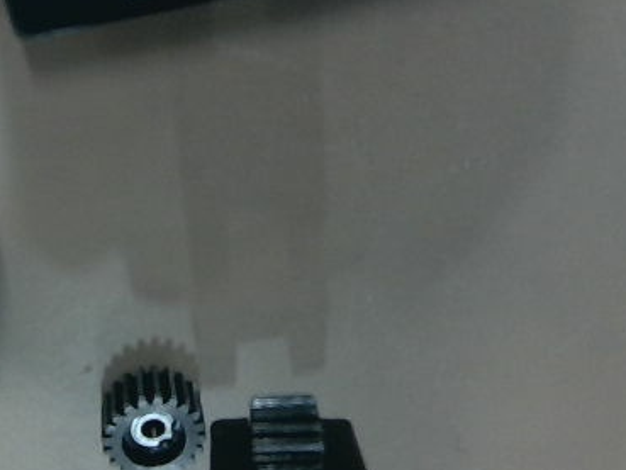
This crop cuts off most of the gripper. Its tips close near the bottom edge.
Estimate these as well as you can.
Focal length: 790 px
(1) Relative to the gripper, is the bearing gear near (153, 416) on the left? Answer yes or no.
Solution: yes
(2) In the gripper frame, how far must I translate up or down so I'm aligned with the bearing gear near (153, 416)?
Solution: 1.0cm up
